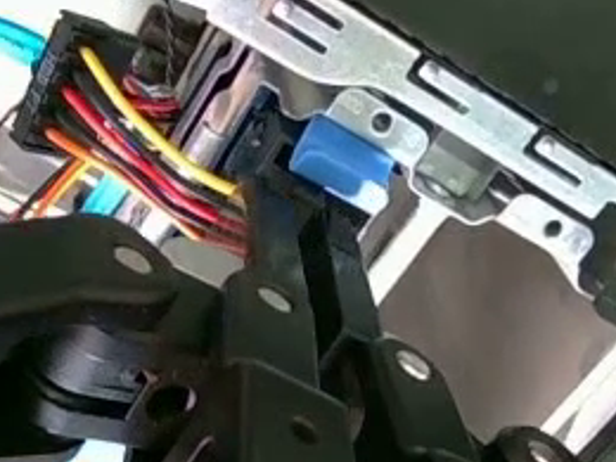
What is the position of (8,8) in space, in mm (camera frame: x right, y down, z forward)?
(-95, -70, 294)

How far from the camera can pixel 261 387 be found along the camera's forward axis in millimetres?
97

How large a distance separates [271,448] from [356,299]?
0.175 feet

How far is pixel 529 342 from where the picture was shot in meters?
0.220

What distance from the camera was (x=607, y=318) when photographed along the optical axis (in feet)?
0.532

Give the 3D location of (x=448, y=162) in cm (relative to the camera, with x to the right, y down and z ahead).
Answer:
(2.3, -1.1, 16.2)

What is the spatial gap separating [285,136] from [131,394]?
2.45 inches

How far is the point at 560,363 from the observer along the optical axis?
0.189m

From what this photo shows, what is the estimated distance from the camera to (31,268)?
0.100 m

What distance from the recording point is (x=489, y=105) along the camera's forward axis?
144mm

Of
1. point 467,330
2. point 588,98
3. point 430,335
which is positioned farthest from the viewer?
point 430,335

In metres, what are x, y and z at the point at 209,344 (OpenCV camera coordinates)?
(-0.012, 0.014, 0.114)

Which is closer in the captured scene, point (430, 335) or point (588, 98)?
point (588, 98)

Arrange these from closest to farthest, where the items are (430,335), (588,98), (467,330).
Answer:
(588,98) < (467,330) < (430,335)

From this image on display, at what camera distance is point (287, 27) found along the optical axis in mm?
136

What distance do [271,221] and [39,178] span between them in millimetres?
195

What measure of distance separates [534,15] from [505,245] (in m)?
0.134

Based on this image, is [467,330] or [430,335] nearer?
[467,330]

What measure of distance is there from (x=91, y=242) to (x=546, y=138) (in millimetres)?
73

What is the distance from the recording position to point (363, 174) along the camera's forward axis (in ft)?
0.507

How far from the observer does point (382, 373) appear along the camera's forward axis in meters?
0.122

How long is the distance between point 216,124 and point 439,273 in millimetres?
146
